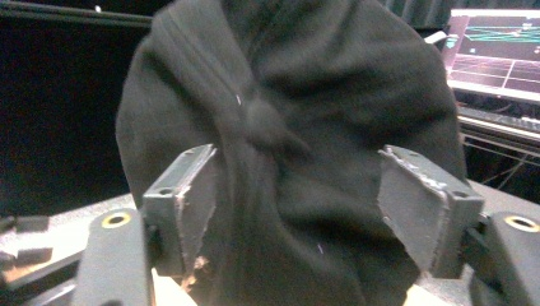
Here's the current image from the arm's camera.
| distance from camera to the spot at pixel (517, 140) (m) | 0.85 |
| camera depth of the spot at pixel (116, 237) (m) | 0.07 |
| camera-to-spot at pixel (476, 74) distance (m) | 1.29 |
| which nearer the spot at pixel (158, 214) vs the spot at pixel (89, 114) | spot at pixel (158, 214) |
| the spot at pixel (110, 29) distance from viewpoint (m) | 1.02 |
| distance camera to the spot at pixel (475, 218) (m) | 0.07 |
| 3D distance between the spot at pixel (475, 218) and the spot at pixel (517, 140) (m) | 1.06 |
| estimated 3D distance, the spot at pixel (116, 237) to the spot at pixel (89, 114) (m) | 1.29 |
